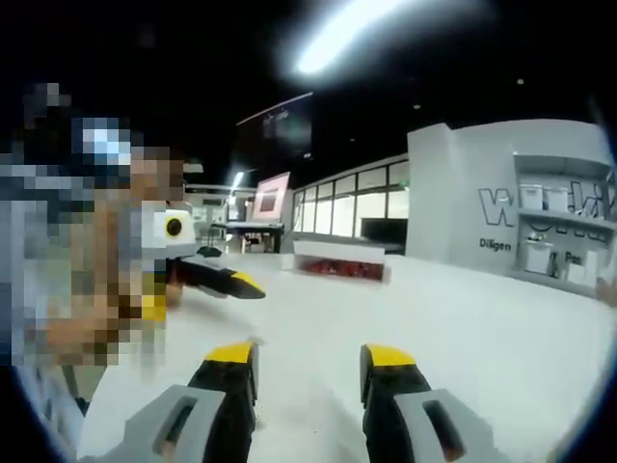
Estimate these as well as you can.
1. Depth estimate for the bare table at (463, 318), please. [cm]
Close to 24.0 centimetres.
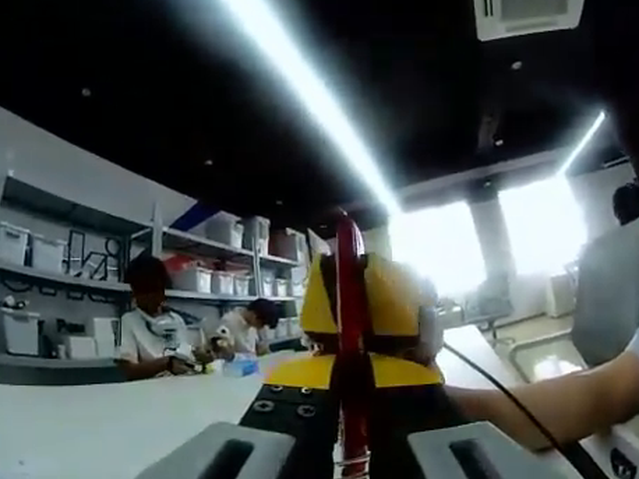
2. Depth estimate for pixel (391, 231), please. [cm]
Close to 563.9 centimetres.
